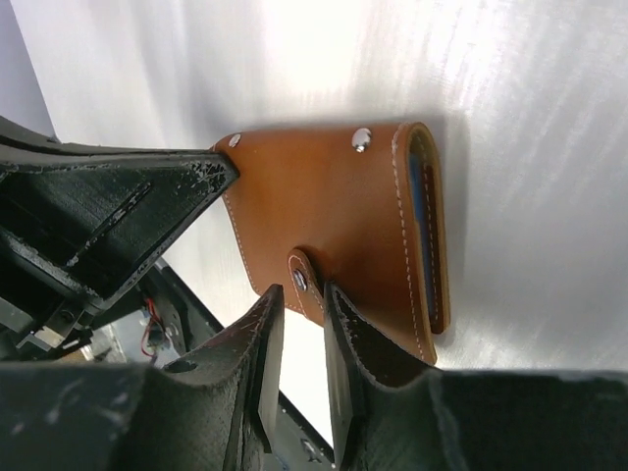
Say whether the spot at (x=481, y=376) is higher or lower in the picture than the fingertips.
lower
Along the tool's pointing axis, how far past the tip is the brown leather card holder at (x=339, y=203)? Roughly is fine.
7 mm
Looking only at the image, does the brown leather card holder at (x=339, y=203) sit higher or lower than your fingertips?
higher
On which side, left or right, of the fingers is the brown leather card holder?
right
